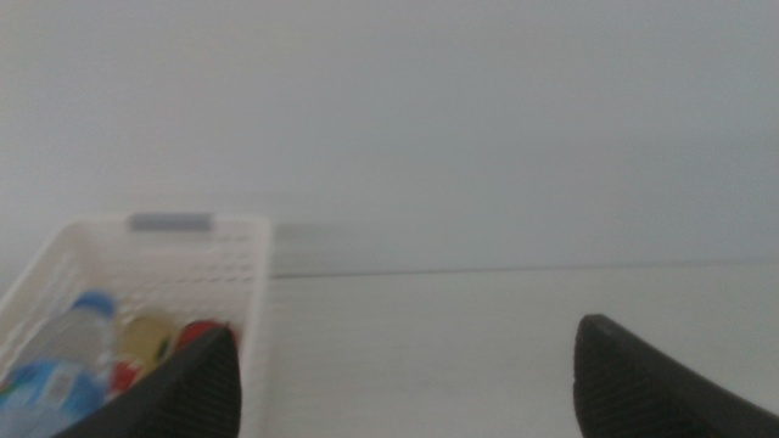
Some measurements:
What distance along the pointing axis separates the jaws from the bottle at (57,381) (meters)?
0.21 meters.

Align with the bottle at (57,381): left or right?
Left.

